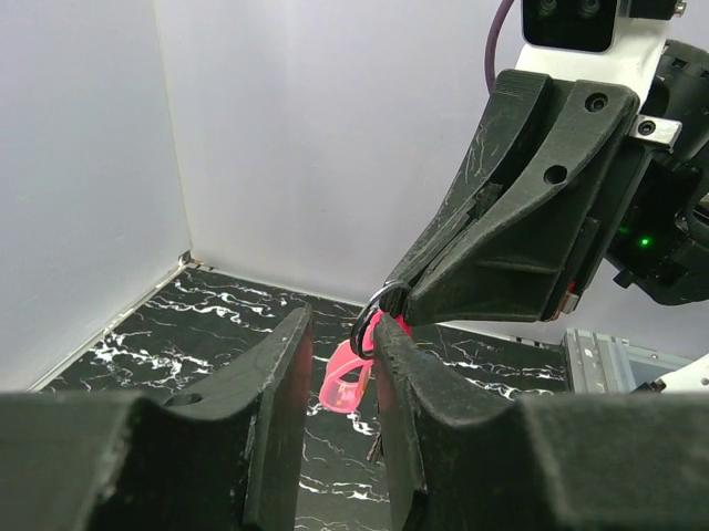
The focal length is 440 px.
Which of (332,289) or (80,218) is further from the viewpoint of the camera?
(332,289)

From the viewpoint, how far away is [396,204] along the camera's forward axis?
0.71 metres

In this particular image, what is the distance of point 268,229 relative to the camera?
0.82 m

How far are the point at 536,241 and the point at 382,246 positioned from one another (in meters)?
0.58

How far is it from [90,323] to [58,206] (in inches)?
7.81

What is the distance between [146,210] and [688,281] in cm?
77.5

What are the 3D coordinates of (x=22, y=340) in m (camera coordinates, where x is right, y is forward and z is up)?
(-0.450, 0.596, -0.100)

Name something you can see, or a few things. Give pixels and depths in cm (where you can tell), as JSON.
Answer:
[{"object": "magenta-pink strap", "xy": [347, 378]}, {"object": "ring", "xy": [374, 315]}, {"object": "metal rail", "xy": [620, 355], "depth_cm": 69.0}]

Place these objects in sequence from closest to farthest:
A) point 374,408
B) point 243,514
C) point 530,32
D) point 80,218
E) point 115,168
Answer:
1. point 243,514
2. point 530,32
3. point 374,408
4. point 80,218
5. point 115,168

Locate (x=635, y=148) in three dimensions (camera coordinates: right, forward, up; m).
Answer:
(0.119, 0.177, 0.049)

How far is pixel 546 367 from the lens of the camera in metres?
0.67

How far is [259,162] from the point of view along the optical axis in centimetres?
75.7

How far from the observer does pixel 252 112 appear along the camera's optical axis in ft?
2.35

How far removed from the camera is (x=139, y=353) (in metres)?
0.66

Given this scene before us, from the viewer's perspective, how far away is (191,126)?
0.77 meters

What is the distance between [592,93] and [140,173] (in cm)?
73.7

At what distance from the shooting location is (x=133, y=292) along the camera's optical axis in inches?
30.83

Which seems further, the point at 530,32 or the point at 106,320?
the point at 106,320
